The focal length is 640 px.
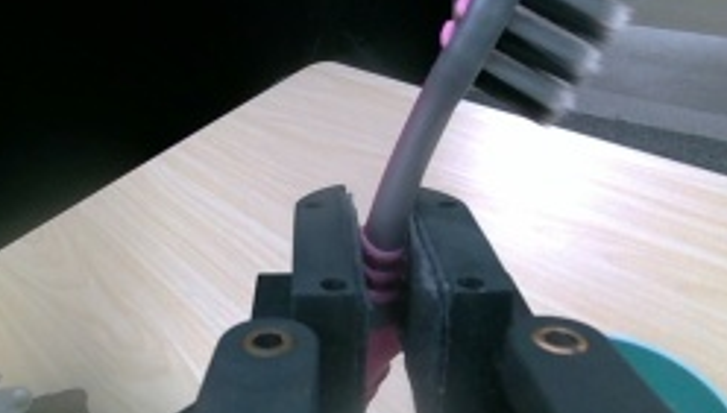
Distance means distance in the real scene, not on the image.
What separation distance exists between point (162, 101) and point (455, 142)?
89.0 centimetres

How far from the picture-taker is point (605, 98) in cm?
171.1

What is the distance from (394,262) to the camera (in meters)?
0.096

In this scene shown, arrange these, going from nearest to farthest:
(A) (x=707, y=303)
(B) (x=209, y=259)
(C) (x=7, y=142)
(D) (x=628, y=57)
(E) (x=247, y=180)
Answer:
(A) (x=707, y=303) < (B) (x=209, y=259) < (E) (x=247, y=180) < (C) (x=7, y=142) < (D) (x=628, y=57)

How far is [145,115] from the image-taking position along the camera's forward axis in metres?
1.241

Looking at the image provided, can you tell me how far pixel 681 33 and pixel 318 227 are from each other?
1.617 meters

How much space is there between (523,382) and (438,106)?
37mm

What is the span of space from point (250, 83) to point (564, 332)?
4.711ft

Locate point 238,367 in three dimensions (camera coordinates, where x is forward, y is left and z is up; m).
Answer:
(0.065, 0.013, -0.017)

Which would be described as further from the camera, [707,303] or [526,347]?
[707,303]

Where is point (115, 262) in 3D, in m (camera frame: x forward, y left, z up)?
(0.491, 0.196, -0.044)

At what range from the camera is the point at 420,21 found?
1.514 meters

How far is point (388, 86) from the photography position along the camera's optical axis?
634 millimetres

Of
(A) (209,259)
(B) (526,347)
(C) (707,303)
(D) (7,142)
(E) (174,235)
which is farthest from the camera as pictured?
(D) (7,142)

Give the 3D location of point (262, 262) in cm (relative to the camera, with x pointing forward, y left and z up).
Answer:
(46.1, 7.4, -4.0)

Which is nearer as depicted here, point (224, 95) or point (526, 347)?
point (526, 347)

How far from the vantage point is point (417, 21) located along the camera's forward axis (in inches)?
59.73

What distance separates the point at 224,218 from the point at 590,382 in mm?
467

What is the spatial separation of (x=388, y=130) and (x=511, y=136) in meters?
0.106

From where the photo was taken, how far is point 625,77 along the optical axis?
5.411ft

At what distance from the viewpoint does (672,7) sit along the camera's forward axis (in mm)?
1459

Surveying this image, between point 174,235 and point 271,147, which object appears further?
point 271,147

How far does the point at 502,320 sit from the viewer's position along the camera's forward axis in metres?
0.078
